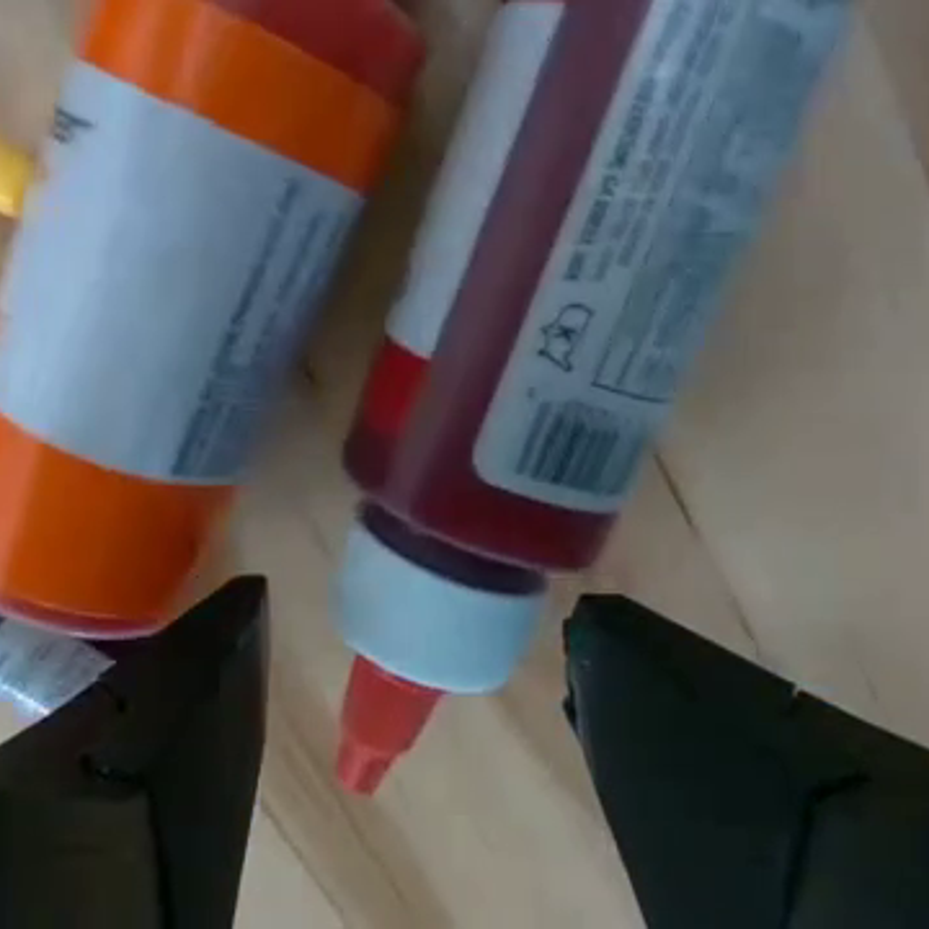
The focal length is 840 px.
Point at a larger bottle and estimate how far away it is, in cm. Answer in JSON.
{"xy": [638, 99], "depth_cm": 8.0}
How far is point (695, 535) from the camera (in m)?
0.125
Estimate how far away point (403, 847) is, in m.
0.143
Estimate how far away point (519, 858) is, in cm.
14.3
